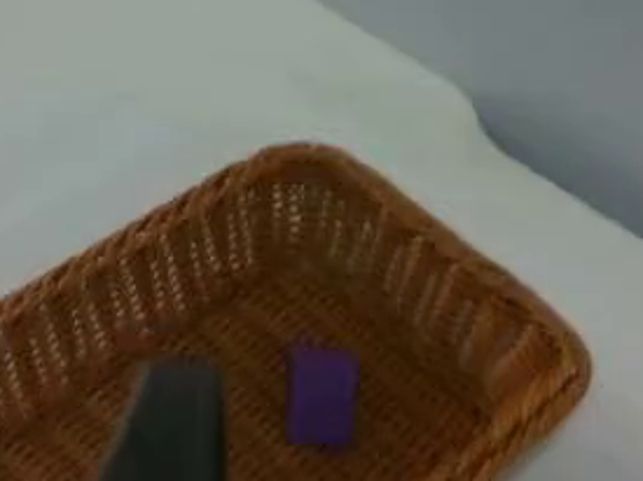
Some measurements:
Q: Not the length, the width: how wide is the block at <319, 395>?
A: 3.1 cm
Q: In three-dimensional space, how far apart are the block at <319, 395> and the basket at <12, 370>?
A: 14.1 cm
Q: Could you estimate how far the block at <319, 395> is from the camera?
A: 65.6 cm
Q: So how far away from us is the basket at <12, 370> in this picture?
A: 64.5 cm
